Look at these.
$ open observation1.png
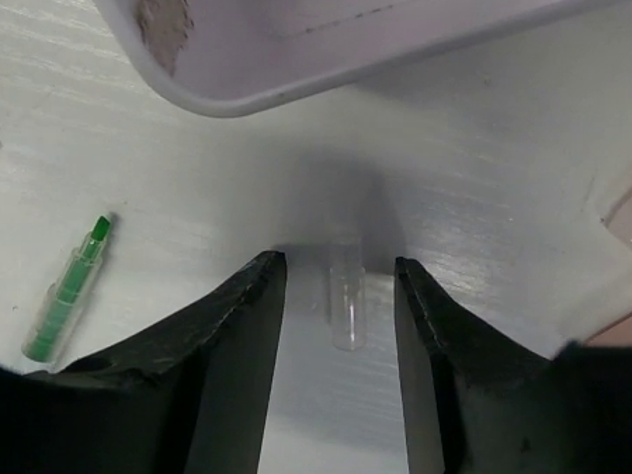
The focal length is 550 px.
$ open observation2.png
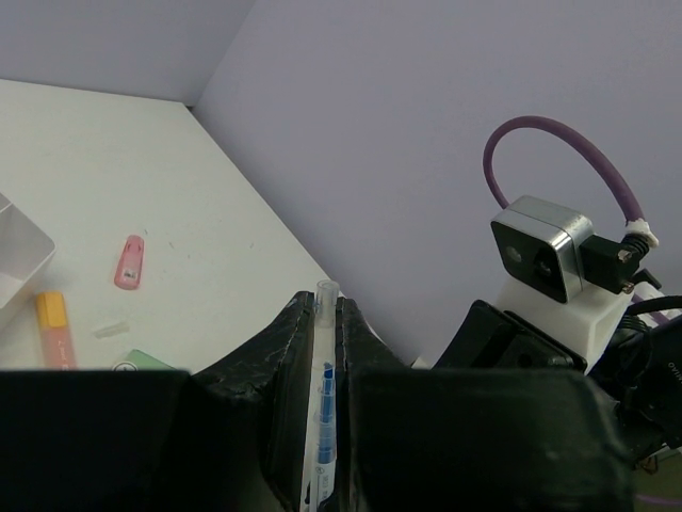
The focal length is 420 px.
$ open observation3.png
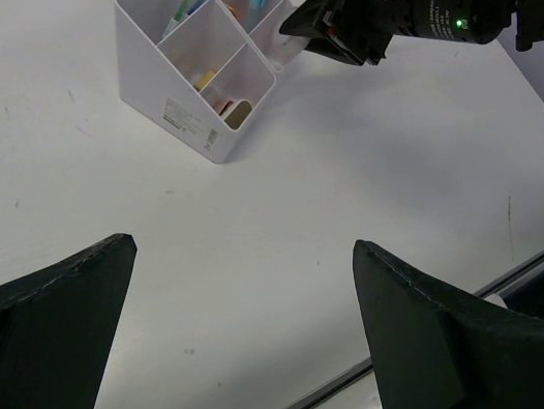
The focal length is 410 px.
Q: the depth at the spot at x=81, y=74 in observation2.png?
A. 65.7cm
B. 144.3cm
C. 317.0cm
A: A.
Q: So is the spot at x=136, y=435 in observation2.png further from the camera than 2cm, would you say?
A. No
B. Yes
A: B.
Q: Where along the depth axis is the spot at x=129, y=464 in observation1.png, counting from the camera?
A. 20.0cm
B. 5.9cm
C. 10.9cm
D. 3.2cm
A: B.
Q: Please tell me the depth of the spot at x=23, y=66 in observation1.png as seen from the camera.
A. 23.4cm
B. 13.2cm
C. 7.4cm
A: B.
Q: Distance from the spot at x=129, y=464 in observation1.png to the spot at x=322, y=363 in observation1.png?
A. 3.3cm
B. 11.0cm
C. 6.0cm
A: B.
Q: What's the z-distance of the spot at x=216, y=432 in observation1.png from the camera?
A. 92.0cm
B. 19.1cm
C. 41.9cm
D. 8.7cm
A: D.
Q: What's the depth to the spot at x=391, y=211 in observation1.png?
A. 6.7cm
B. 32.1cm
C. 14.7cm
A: C.
